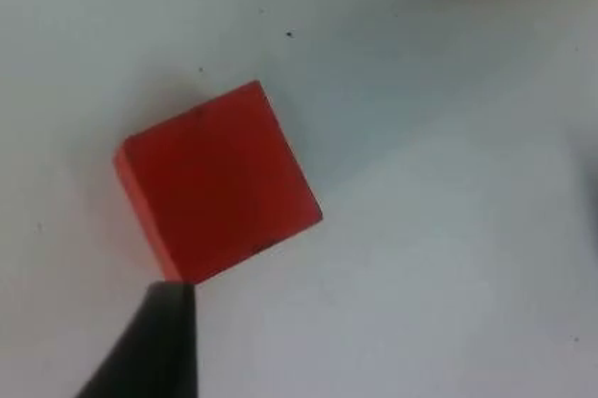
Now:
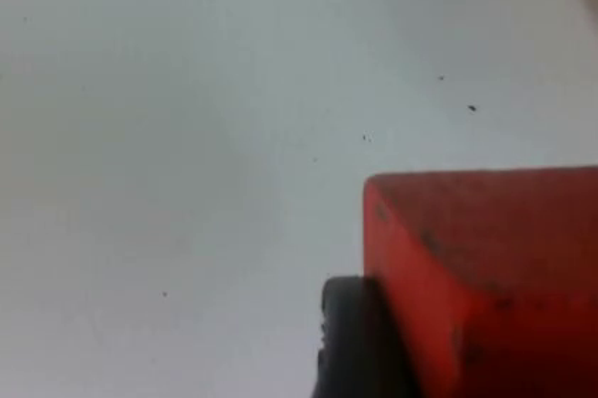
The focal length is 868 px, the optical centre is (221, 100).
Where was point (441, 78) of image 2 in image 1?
[265, 15]
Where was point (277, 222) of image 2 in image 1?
hidden
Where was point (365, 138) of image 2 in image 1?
[207, 72]
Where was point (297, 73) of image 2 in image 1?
[142, 23]
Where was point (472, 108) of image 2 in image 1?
[289, 35]
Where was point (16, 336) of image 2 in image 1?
out of view
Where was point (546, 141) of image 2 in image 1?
[357, 58]
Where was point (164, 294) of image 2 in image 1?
[44, 227]
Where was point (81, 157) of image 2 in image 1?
out of view
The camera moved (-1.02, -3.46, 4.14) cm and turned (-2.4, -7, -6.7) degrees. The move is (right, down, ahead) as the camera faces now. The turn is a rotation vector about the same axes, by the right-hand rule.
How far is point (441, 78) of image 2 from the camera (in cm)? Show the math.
Same point in image 1: (265, 15)
Lens distortion: small
Without the rotation = (265, 15) rotated by (2.4, 7, 6.7) degrees = (385, -11)
Shift in y = -11 − 78 = -89 px
Pixels from centre = -11 − 100 = -111 px
Depth = (focal length × move down − pixels from centre × move ahead) ÷ shift = (868 × (-3.46) − (-111) × 4.14) ÷ (-89) = (-3003.28 − (-459.54)) ÷ (-89) = -2543.74 ÷ (-89) = 28.6 cm
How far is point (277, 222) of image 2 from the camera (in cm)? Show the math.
Same point in image 1: hidden, so can't triangulate
Depth ≈ 27.8 cm
